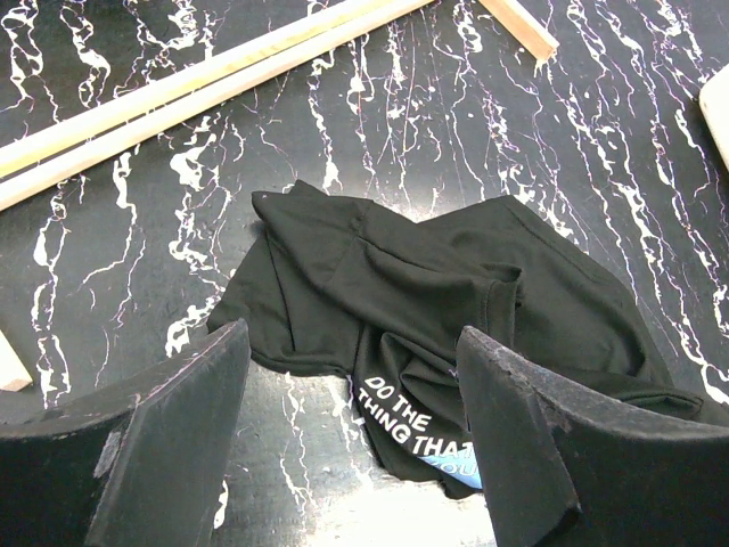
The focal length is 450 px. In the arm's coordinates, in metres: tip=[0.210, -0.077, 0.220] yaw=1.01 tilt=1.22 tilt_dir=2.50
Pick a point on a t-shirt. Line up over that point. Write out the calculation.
T-shirt: pixel (362, 293)
Where the gripper would land: (300, 391)
Error right in the image ≈ 0.041 m
Error up in the image ≈ 0.070 m
Image right, in the arm's axes = (cos(yaw), sin(yaw)) = (cos(1.01), sin(1.01)) = (0.532, 0.847)
Image up, in the arm's axes = (-sin(yaw), cos(yaw)) = (-0.847, 0.532)
Move = error right × image right + error up × image up = 0.041 × (0.532, 0.847) + 0.070 × (-0.847, 0.532) = (-0.037, 0.072) m
Target = tip + move = (0.210, -0.077) + (-0.037, 0.072) = (0.173, -0.005) m
Length of the move = √((-0.037)² + 0.072²) = 0.081 m
Lined up already (within 0.02 m)? 0.081 ≥ 0.02, so no
